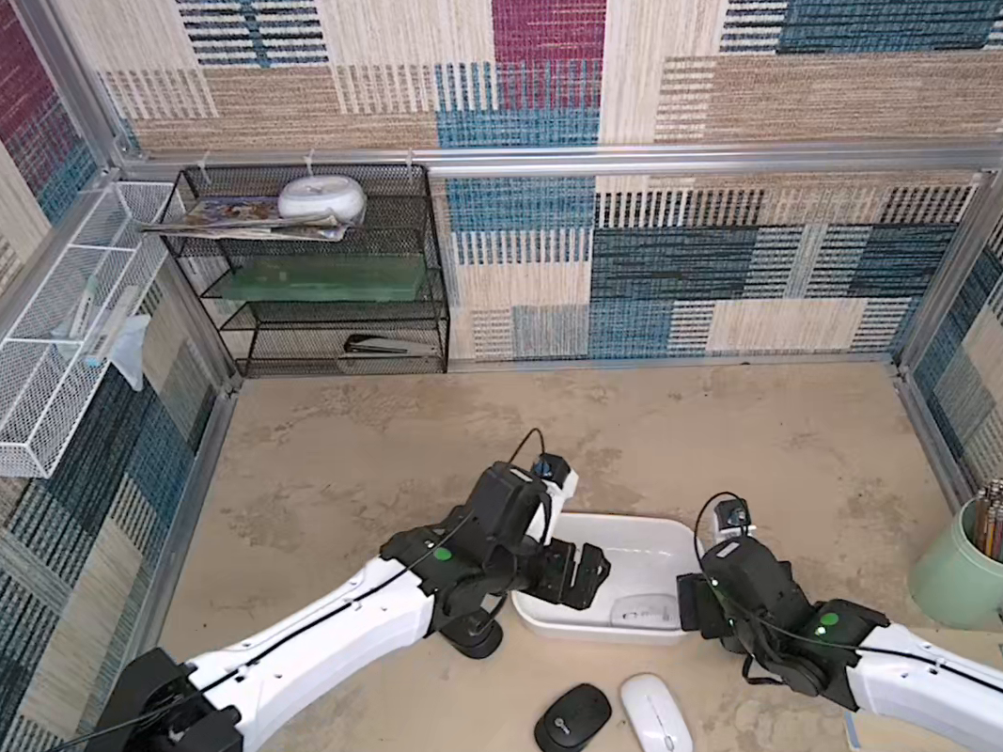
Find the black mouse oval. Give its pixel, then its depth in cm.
(570, 720), 82.7 cm
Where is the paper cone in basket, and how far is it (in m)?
(126, 336), 0.801 m
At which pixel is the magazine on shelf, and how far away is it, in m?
(245, 214), 0.936 m
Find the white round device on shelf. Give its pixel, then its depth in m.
(311, 197), 0.912 m
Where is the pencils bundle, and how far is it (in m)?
(998, 514), 0.830 m
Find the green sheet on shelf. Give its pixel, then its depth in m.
(249, 278), 1.013 m
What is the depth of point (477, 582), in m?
0.606
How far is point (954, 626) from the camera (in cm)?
92.8
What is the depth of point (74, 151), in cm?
88.7
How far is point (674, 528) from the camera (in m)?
0.949
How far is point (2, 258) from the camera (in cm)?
76.3
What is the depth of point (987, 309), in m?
1.053
